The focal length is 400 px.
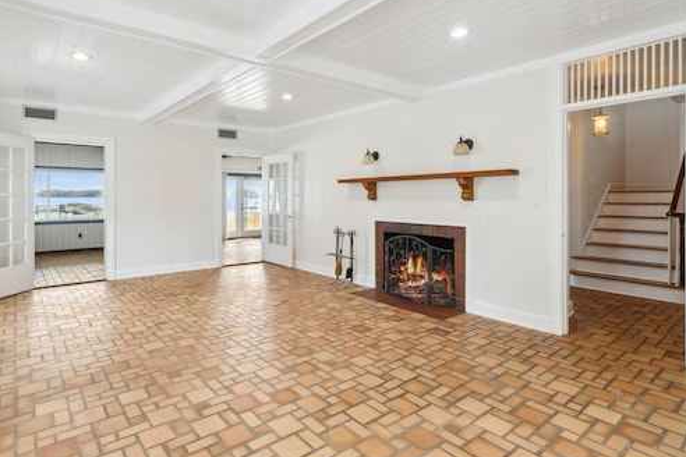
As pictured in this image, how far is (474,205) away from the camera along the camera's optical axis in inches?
179

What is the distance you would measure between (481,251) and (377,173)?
184cm

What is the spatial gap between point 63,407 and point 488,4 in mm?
3742

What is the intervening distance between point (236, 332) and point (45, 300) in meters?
2.81

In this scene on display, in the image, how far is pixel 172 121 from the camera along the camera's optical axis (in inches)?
248

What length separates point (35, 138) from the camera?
518 centimetres

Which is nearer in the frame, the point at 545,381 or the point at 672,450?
the point at 672,450

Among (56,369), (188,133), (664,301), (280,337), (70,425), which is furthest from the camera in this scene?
(188,133)

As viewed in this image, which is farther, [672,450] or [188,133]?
[188,133]

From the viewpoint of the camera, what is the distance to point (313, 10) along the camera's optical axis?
8.48 ft

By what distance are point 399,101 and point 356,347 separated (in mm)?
3242

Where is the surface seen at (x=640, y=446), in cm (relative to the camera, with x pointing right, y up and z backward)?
(151, -111, -224)

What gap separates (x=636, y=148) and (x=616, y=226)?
237 centimetres

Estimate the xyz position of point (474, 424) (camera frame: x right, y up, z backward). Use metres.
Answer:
(0.73, -1.09, -2.37)

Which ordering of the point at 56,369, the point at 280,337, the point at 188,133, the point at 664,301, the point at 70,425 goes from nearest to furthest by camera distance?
the point at 70,425 < the point at 56,369 < the point at 280,337 < the point at 664,301 < the point at 188,133

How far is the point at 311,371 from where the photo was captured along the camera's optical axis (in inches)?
116

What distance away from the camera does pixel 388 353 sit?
334cm

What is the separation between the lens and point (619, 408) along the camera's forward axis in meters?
2.61

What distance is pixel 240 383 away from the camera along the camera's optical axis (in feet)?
8.94

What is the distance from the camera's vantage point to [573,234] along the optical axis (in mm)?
6170

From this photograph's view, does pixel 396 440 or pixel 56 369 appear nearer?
pixel 396 440

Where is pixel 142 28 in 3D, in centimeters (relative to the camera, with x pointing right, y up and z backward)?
(-143, 143, -268)

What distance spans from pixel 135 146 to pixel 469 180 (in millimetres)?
4919
